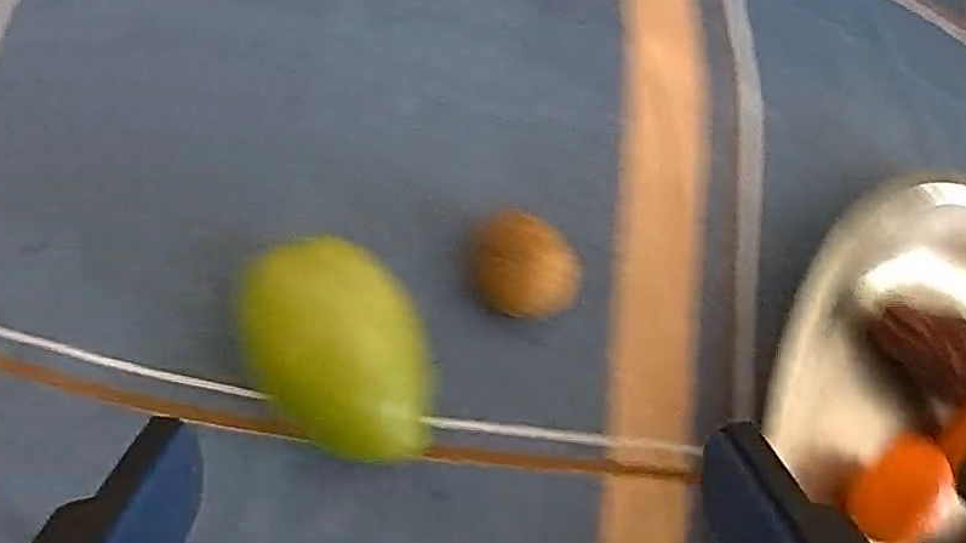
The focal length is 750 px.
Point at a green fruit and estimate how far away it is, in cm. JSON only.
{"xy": [333, 339], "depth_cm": 15.0}
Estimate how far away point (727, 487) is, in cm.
9.7
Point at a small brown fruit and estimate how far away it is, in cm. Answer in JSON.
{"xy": [522, 257], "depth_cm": 18.1}
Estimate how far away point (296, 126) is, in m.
0.193
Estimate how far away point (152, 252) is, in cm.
17.4
